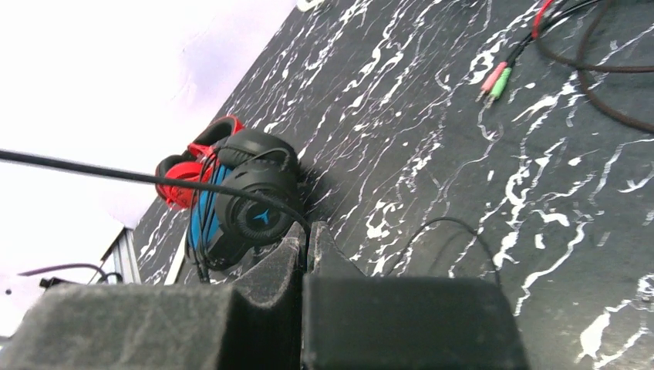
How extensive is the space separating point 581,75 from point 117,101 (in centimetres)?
76.2

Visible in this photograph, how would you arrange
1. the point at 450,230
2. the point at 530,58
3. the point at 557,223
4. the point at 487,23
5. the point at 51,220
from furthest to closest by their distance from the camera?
the point at 51,220 > the point at 487,23 > the point at 530,58 > the point at 450,230 > the point at 557,223

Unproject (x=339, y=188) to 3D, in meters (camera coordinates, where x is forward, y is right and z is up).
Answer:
(0.395, 0.014, 0.000)

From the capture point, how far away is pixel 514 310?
228 mm

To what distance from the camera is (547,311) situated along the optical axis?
217mm

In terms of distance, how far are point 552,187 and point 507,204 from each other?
0.033 metres

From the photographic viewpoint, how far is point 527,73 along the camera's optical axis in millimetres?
310

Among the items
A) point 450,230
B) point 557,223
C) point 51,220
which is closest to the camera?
point 557,223

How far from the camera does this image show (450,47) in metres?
0.392

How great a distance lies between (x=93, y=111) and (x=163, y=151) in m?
0.152

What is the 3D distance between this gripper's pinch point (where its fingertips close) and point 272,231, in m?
0.241

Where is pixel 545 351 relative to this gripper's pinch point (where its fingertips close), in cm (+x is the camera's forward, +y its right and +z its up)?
(5.8, 14.5, -8.5)

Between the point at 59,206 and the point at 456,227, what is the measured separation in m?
0.782

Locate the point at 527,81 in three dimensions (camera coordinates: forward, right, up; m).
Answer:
(0.306, 0.185, 0.099)

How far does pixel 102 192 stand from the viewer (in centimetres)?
72.2

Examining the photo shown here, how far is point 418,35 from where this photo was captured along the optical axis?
0.439 metres

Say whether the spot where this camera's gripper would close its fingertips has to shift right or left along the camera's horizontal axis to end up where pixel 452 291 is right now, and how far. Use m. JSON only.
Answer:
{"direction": "right", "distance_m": 0.020}

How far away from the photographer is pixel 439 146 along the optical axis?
1.094ft

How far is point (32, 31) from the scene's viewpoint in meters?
0.580

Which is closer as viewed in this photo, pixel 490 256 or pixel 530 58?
pixel 490 256

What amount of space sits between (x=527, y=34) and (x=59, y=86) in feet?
2.502

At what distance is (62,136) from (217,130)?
311 mm

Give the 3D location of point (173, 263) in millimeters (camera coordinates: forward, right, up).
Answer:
(551, -256, -124)

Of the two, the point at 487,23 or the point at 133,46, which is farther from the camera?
the point at 133,46

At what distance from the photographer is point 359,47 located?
51.7 centimetres

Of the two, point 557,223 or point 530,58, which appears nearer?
point 557,223

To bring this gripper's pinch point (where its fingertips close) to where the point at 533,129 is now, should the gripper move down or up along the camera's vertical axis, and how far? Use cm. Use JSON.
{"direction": "up", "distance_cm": 6.8}
